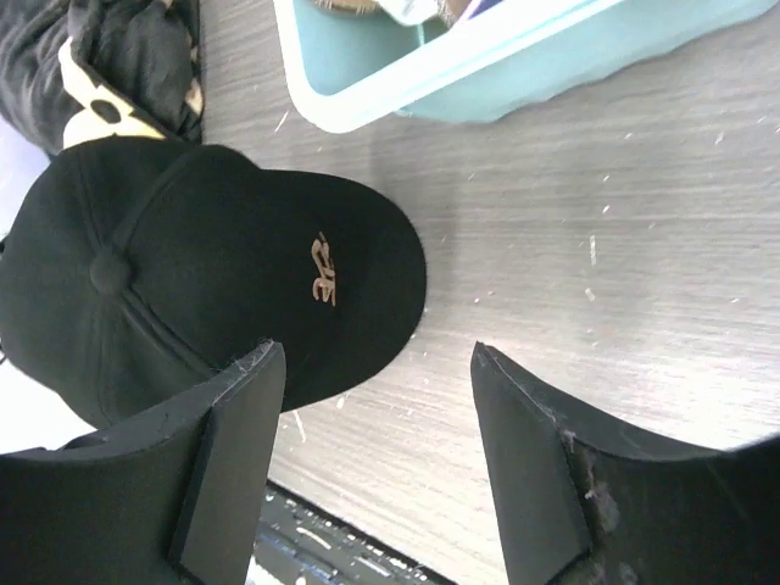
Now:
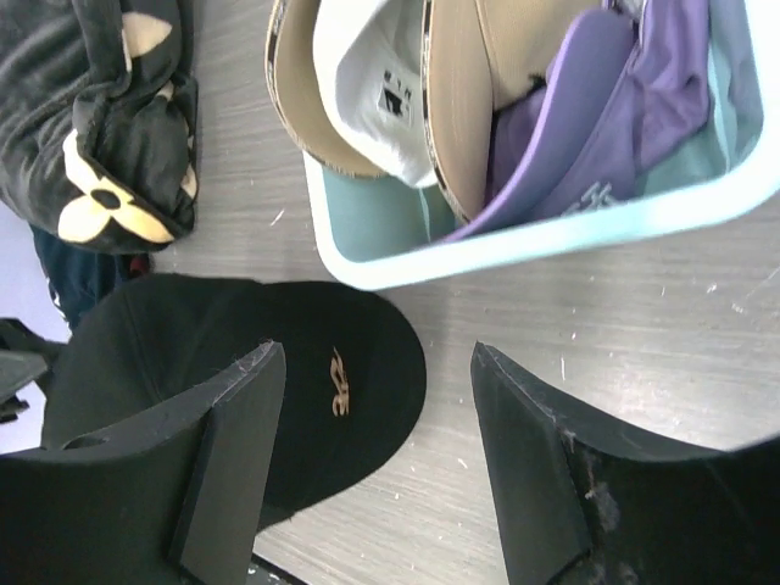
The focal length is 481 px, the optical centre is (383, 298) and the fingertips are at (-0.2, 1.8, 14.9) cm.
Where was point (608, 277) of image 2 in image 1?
[650, 131]
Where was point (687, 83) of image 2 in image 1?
out of view
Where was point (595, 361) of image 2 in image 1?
[632, 236]
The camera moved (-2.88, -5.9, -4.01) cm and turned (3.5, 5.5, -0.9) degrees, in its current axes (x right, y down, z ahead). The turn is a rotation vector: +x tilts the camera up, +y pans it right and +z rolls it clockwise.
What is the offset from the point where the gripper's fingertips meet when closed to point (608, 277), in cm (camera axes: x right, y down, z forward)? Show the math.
In image 1: (650, 131)
Lens distortion: small
Without the rotation = (650, 131) rotated by (-3.5, -5.5, 0.9) degrees = (590, 174)
Parallax in y = 174 - 277 = -103 px
Pixels from centre = 174 - 298 = -124 px
Depth = (focal length × move down - pixels from centre × move ahead) / parallax = (481 × (-5.9) - (-124) × (-4.01)) / (-103) = (-2837.9 - 497.24) / (-103) = -3335.14 / (-103) = 32.4 cm
Right of the camera = (x - centre x) × depth / focal length = (608 - 383) × 32.4 / 481 = 15.2 cm
Down from the camera = (y - centre y) × depth / focal length = (277 - 298) × 32.4 / 481 = -1.4 cm
Offset = (right, down, depth) - fingertips = (15.2, -1.4, 32.4) - (-0.2, 1.8, 14.9) = (15.4, -3.2, 17.5) cm
Between the fingers? no
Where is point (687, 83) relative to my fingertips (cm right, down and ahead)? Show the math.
In image 1: out of view, so can't triangulate
Depth by eye ≈ 25.7 cm
Right of the camera ≈ 16.5 cm
Down from the camera ≈ -11.6 cm
Offset = (right, down, depth) - fingertips = (16.5, -11.6, 25.7) - (-0.2, 1.8, 14.9) = (16.7, -13.4, 10.8) cm
Between the fingers? no
